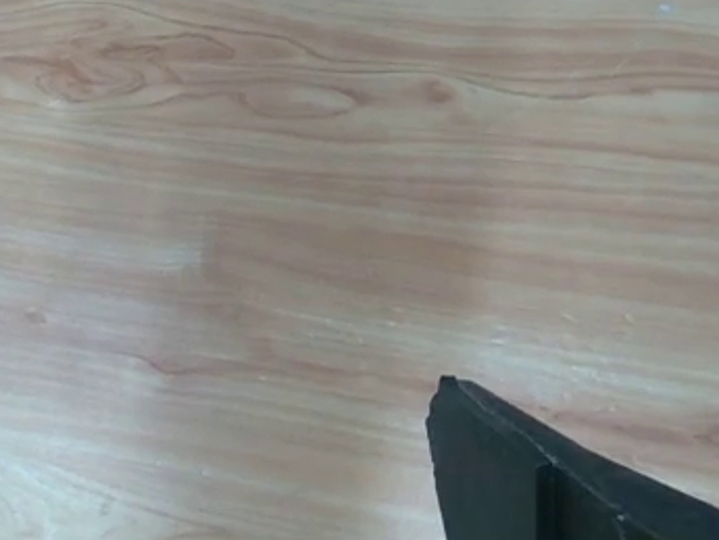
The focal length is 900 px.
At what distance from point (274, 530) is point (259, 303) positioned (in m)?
0.091

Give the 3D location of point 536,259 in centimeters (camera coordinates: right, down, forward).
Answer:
(6.3, -0.4, 35.1)

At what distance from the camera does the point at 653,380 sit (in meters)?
0.350

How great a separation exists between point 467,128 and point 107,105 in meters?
0.142

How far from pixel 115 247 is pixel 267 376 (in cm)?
8.1

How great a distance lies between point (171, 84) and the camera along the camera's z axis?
0.354 m

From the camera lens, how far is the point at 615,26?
13.77 inches

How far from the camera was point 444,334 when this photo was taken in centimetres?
35.2

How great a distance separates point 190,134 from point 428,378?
0.133 metres

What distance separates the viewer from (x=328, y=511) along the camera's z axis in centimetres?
35.3

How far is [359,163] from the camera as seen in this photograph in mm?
352

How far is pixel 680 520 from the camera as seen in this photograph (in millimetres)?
90

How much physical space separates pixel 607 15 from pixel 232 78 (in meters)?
0.139

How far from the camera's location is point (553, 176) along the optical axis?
0.350m

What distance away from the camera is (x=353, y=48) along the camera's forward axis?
352 mm

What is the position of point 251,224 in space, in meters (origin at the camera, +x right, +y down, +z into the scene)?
(-0.044, -0.018, 0.353)

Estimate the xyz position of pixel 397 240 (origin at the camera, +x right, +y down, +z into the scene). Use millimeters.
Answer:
(13, -11, 352)

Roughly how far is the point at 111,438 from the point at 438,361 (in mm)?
135
